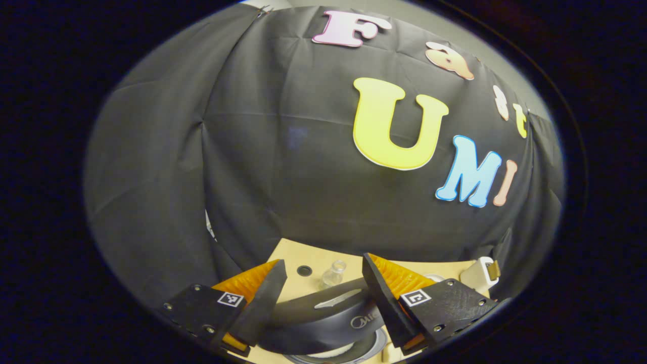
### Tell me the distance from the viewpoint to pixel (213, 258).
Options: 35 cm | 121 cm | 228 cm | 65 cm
65 cm

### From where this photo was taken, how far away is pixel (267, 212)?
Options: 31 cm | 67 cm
67 cm

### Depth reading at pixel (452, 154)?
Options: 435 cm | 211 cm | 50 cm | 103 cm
50 cm

